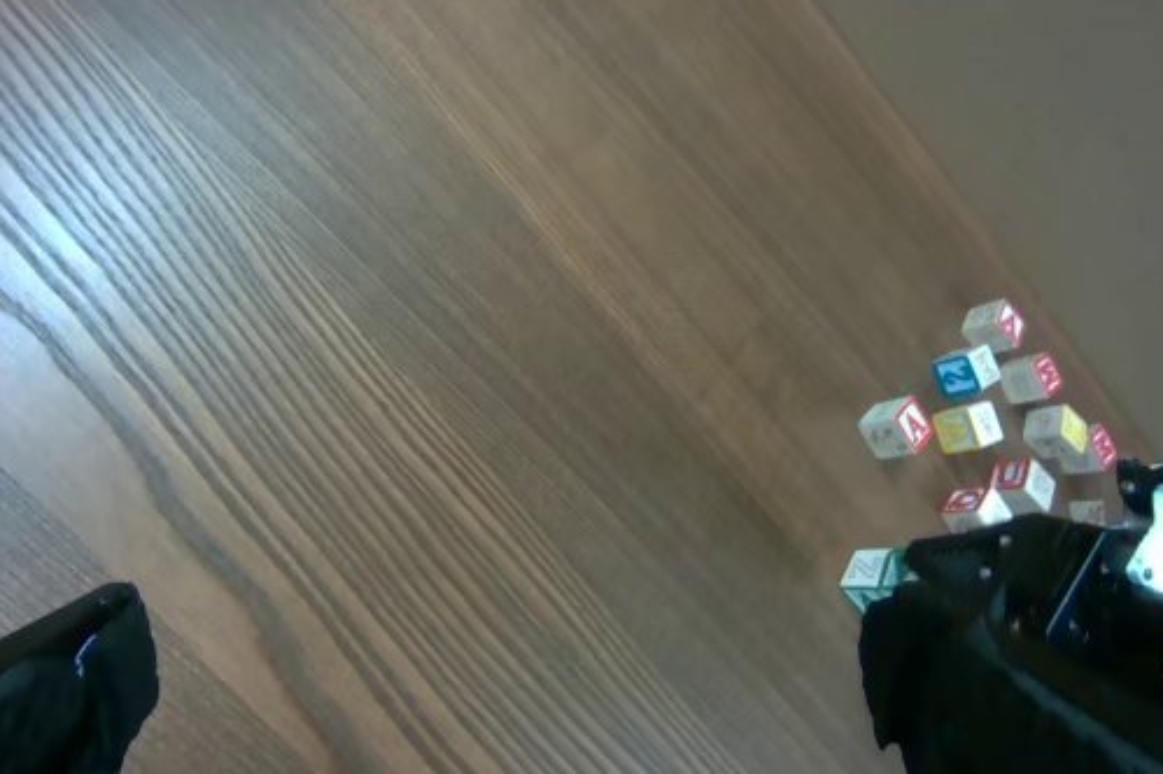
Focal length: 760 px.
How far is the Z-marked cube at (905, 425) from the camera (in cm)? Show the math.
Real size ≈ 4.2 cm
Edge pixels: (865, 436), (929, 420)
Apparent size = √((929 - 865)² + (436 - 420)²) = 66 px
Distance from the camera = focal length · real size / apparent size = 760 · 4.2 / 66 = 48.4 cm
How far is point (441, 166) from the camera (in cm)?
41.9
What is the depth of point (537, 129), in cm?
45.8
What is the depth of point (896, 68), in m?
0.62
